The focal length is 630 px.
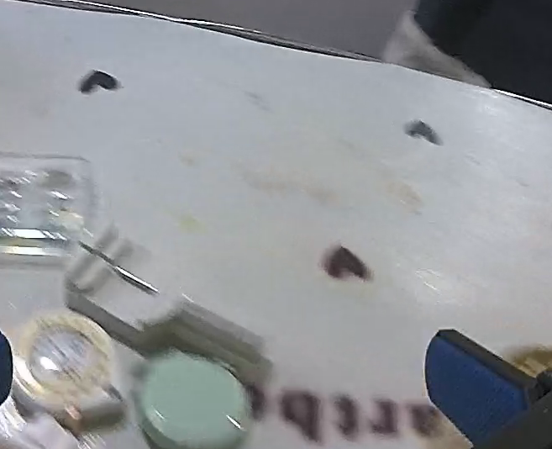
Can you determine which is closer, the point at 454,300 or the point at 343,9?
the point at 454,300

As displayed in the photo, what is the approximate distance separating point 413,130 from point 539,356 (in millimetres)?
290

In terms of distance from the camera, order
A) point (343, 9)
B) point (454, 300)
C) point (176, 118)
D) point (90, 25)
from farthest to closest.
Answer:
point (343, 9) → point (90, 25) → point (176, 118) → point (454, 300)

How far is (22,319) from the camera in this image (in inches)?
11.81

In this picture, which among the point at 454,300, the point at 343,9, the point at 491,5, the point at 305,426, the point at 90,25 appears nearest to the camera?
the point at 305,426

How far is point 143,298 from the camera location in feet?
1.019

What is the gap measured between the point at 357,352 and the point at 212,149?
0.175 m

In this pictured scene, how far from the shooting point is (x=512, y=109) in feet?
1.868

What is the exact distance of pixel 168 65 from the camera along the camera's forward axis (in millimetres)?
485

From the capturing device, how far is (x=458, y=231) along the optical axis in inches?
16.94

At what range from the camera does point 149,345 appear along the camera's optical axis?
299 millimetres

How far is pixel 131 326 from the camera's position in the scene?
29.8cm

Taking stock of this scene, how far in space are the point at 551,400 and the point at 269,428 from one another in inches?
8.78

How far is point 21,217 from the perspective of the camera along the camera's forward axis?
1.133 feet

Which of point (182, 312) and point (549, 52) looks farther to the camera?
point (549, 52)

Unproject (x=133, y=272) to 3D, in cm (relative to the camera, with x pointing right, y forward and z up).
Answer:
(-7.4, 32.0, -2.6)

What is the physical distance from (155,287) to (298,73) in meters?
0.271

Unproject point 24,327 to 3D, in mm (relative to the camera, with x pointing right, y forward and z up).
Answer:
(-118, 279, -50)

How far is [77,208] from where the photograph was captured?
362 mm

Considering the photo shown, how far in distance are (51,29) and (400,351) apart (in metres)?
0.378

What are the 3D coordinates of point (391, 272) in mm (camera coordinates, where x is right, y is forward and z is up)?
(72, 387, -30)

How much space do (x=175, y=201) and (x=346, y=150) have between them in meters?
0.144

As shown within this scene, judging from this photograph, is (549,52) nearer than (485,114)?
No
